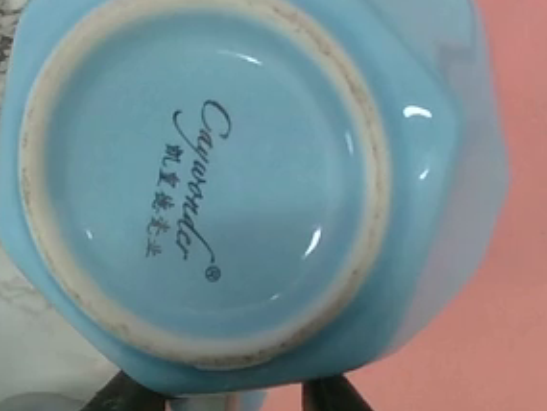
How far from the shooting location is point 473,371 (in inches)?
8.02

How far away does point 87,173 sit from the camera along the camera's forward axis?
98 mm

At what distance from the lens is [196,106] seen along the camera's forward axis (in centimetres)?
9.4

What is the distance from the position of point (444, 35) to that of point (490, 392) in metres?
0.131

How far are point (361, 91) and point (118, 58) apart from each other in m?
0.031

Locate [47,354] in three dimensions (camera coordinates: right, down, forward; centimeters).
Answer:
(-7.1, 4.6, 23.1)

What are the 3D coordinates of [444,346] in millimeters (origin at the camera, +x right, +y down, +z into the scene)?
(47, 39, 204)

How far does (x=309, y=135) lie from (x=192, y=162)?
1.5 cm

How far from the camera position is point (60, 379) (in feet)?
0.759

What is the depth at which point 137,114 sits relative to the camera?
0.315 feet

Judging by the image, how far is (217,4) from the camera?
0.092 m

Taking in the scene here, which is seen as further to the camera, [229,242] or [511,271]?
[511,271]

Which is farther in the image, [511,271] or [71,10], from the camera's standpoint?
[511,271]

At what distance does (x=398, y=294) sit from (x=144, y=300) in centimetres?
3.3

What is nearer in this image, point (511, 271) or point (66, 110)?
point (66, 110)

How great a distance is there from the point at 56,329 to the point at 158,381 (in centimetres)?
13.5

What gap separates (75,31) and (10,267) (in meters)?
0.148

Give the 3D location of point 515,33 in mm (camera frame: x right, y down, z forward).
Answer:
(59, -41, 187)

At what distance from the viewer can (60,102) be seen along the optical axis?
97 mm

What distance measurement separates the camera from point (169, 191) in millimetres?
96

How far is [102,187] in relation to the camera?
0.098 m
